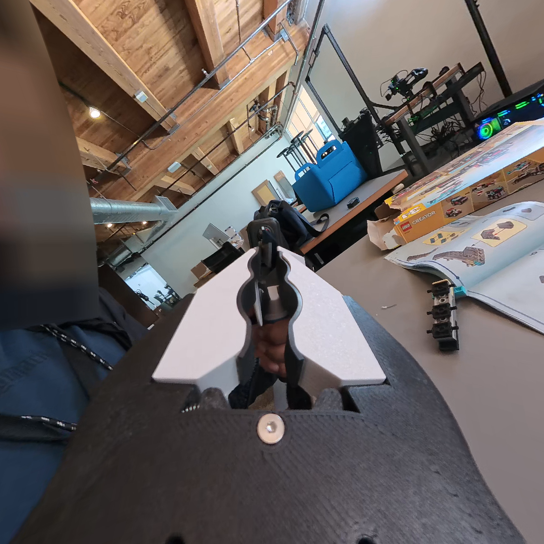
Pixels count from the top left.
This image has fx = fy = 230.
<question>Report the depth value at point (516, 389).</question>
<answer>6.7 inches</answer>
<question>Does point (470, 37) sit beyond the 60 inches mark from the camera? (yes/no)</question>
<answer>Yes</answer>
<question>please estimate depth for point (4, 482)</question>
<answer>6.5 inches</answer>
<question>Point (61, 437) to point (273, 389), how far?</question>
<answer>9.7 inches</answer>
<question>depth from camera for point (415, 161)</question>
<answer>117.8 inches</answer>
